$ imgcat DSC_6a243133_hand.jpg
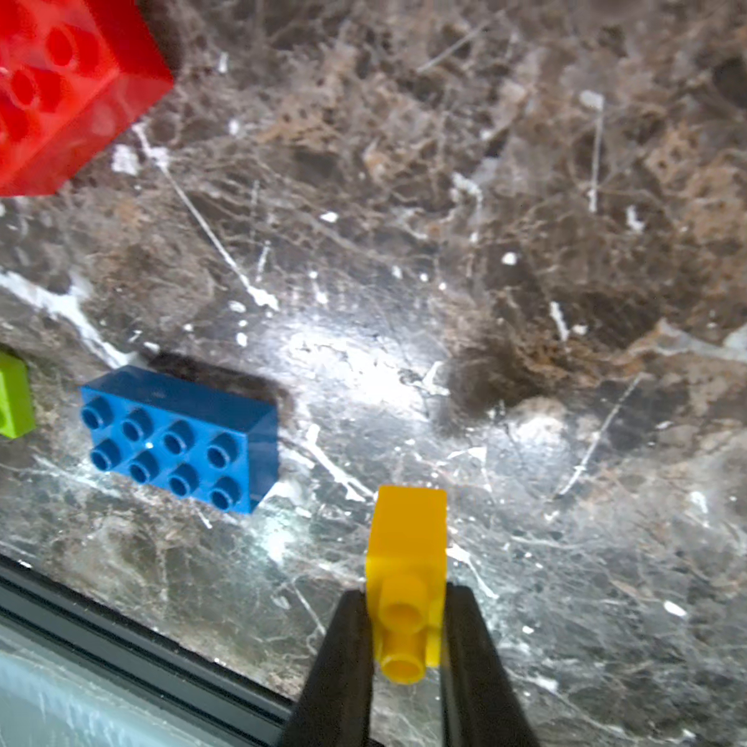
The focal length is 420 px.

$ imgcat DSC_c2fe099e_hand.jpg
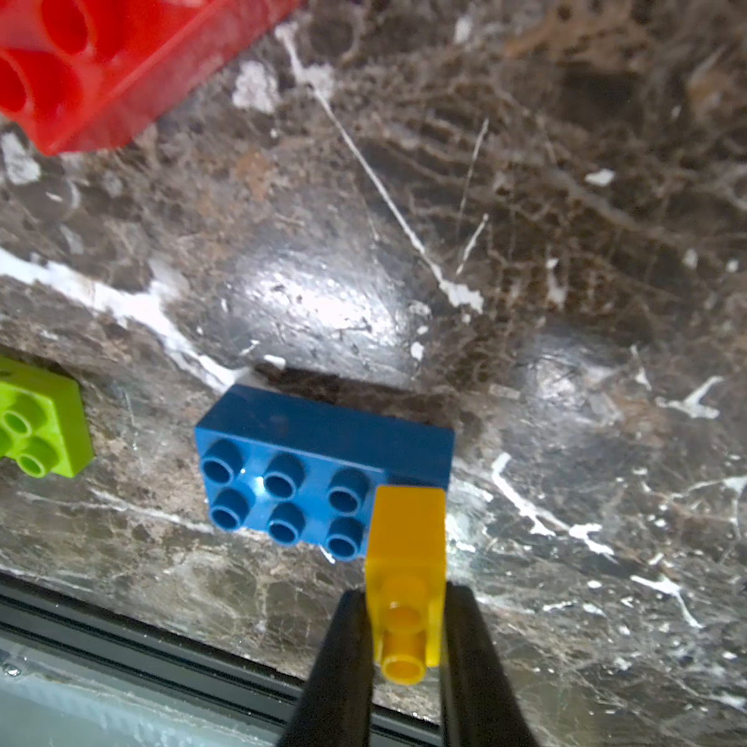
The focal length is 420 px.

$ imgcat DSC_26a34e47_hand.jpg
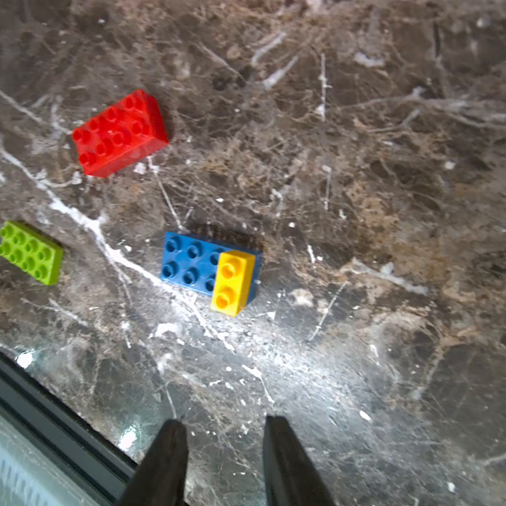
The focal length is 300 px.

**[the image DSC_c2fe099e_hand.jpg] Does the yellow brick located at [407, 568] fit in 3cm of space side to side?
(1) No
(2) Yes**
2

